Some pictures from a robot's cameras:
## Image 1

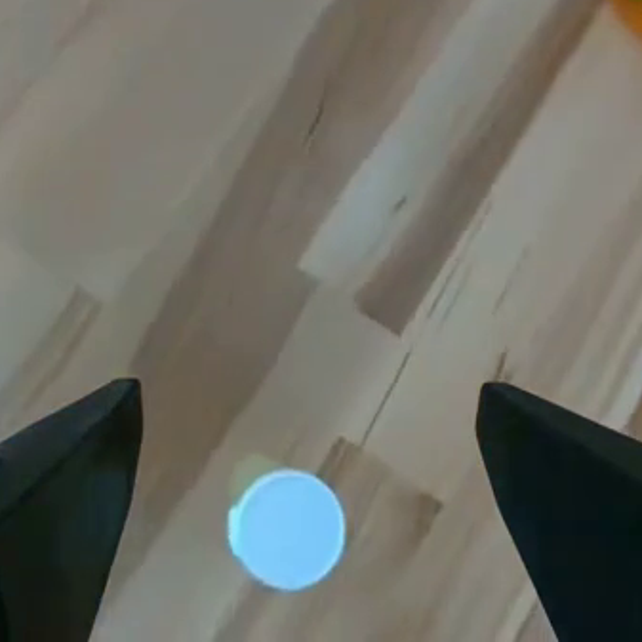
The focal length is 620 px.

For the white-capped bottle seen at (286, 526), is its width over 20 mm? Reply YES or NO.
YES
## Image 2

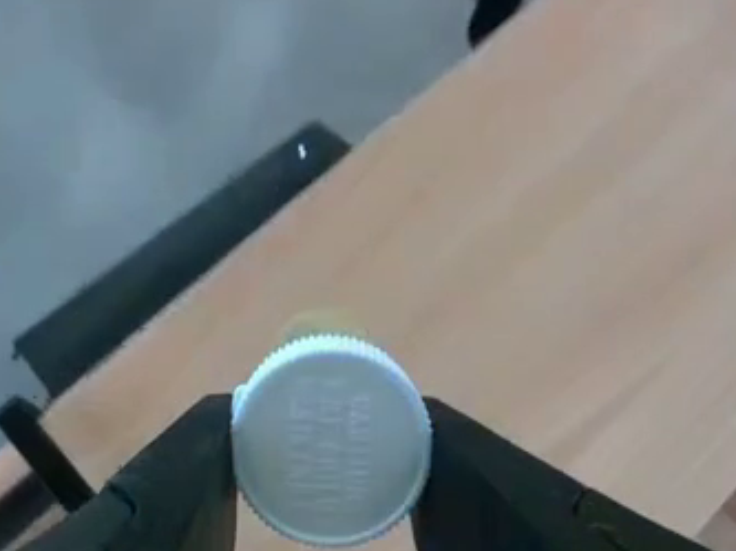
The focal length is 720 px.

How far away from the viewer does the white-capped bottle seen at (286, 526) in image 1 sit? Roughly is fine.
I'd estimate 201 mm.
